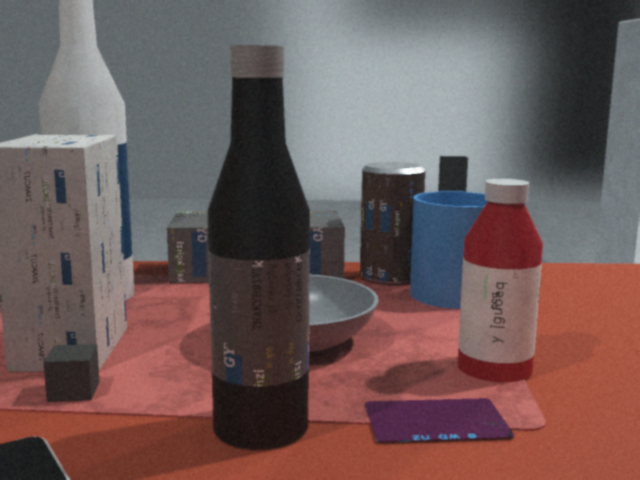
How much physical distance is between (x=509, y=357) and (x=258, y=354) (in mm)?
201

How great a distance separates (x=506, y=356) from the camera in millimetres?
520

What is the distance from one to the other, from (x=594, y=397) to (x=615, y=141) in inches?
82.31

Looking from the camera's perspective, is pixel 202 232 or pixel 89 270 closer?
pixel 89 270

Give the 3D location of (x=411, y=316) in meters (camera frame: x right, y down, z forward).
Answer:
(0.084, 0.070, 0.664)

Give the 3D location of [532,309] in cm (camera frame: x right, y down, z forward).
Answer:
(15.2, 5.0, 52.0)

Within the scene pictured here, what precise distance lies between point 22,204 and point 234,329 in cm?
19.7

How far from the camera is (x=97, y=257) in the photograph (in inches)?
20.96

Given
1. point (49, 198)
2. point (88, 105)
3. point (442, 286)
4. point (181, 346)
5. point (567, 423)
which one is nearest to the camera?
point (567, 423)

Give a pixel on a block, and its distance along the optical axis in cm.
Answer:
(71, 373), 48.4 cm

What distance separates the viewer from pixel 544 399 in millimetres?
502

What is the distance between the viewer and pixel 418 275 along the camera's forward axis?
0.704 meters

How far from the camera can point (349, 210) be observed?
4.832 meters

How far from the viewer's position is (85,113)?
25.30 inches

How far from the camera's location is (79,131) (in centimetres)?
64.5

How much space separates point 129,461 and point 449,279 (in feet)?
1.189

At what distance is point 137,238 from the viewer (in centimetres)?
398.0

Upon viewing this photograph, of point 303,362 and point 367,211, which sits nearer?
point 303,362
